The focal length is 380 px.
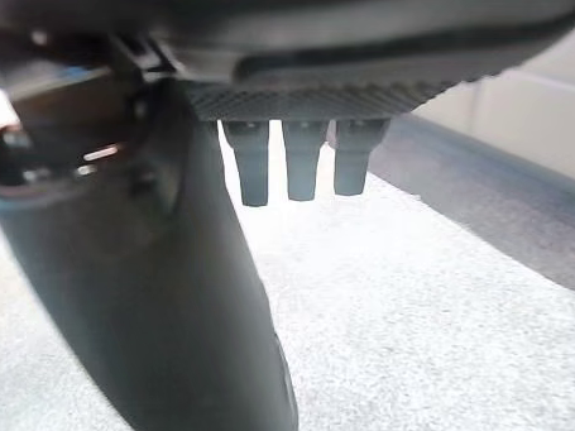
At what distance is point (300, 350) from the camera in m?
0.564

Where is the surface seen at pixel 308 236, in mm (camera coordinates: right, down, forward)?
(43, 42, 737)

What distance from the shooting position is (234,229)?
0.074m

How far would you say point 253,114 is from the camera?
7.8 cm

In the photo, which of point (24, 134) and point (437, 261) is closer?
point (24, 134)

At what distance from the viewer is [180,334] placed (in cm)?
6.7

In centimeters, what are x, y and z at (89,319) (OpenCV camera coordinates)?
(-3.4, 1.8, 6.3)

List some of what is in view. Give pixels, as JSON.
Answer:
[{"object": "pale sofa", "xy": [574, 124]}]

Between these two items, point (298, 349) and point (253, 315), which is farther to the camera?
point (298, 349)

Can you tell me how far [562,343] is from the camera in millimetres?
505

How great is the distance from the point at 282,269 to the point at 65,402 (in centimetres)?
40.8

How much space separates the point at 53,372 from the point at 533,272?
2.579 feet

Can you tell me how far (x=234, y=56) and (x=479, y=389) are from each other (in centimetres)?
54.9

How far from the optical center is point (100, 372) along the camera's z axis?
2.69 inches

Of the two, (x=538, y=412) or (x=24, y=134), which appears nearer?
(x=24, y=134)

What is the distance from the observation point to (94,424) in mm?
543

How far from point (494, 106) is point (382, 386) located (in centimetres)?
46.5

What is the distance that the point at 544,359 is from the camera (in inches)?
19.47
